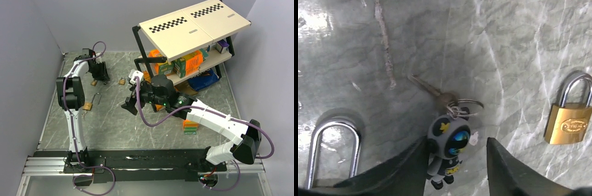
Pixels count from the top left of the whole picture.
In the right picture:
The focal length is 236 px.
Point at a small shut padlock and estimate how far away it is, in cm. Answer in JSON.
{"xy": [569, 118], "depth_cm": 18.0}
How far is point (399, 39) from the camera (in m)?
0.123
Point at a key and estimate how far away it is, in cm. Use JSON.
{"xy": [430, 89], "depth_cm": 14.0}
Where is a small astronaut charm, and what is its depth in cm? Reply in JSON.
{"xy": [447, 151], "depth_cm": 13.6}
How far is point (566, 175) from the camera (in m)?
0.228
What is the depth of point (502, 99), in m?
0.163
